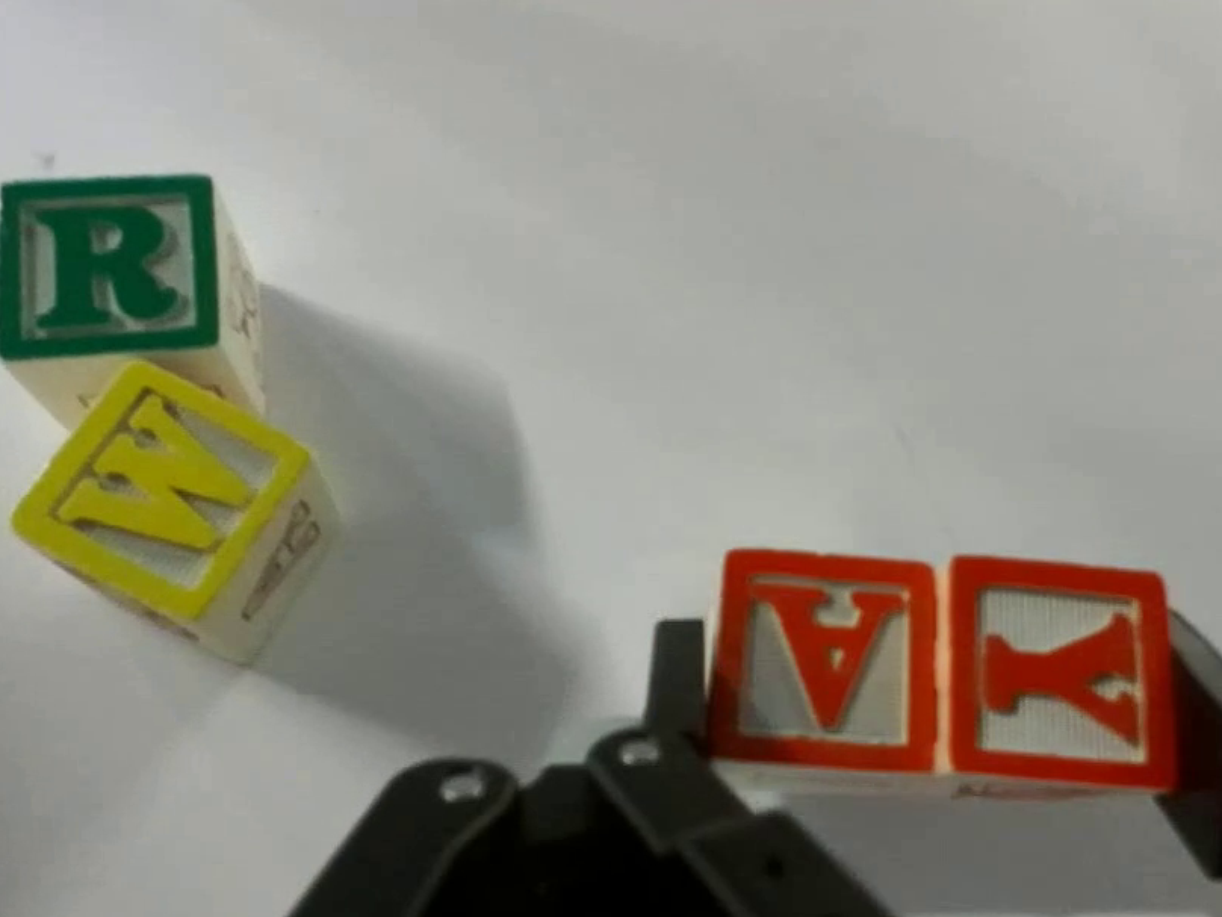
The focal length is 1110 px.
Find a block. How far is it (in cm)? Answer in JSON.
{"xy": [180, 512], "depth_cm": 15.0}
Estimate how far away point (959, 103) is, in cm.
23.0
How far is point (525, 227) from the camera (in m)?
0.21
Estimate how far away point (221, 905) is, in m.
0.16
